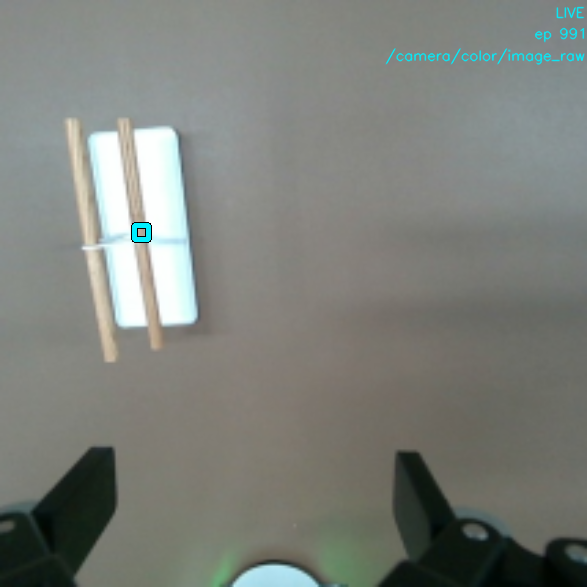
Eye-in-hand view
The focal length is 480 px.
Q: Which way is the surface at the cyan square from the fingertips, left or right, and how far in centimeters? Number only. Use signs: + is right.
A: -13.7
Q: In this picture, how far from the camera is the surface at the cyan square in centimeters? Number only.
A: 48.4
